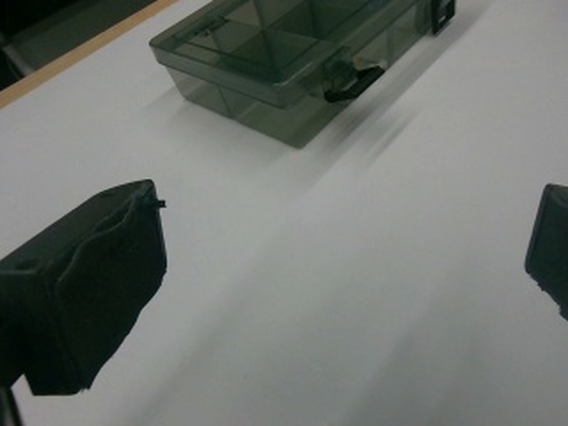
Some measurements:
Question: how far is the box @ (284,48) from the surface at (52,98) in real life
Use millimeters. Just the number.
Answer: 249

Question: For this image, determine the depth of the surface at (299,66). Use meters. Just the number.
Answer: 0.21

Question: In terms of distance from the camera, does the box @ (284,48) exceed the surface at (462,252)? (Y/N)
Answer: Y

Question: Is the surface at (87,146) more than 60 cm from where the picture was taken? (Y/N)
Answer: N

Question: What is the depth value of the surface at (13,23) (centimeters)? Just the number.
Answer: 147

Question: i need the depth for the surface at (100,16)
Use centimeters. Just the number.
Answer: 157

